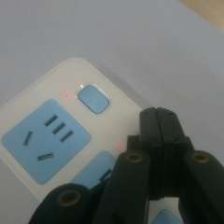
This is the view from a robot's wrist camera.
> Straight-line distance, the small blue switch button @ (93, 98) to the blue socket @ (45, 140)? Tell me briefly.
Just about 3.4 centimeters.
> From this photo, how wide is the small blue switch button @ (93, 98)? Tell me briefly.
About 1.2 centimeters, judging by the image.
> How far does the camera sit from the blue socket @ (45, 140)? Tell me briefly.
About 10.6 centimeters.
